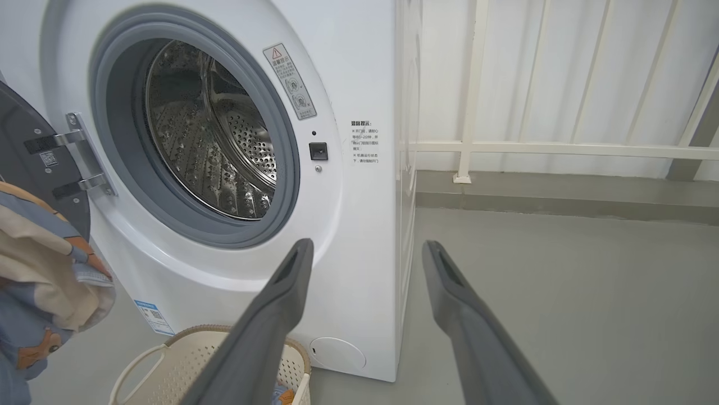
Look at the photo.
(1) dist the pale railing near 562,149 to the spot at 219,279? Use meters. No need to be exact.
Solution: 1.17 m
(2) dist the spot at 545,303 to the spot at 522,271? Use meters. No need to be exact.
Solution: 0.11 m
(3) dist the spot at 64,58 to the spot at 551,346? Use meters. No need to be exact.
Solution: 0.98 m
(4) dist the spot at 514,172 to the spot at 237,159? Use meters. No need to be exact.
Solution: 1.09 m
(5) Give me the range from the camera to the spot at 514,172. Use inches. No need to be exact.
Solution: 46 in
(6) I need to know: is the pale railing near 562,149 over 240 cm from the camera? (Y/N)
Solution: N
